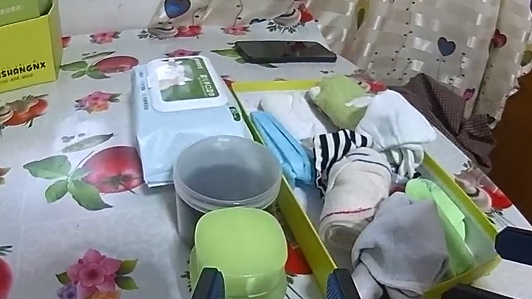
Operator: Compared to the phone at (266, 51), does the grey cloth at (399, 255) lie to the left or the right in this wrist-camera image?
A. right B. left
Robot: A.
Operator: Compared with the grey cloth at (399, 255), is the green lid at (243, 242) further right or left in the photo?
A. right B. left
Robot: B.
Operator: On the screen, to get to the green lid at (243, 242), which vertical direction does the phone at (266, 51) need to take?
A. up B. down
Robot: B.
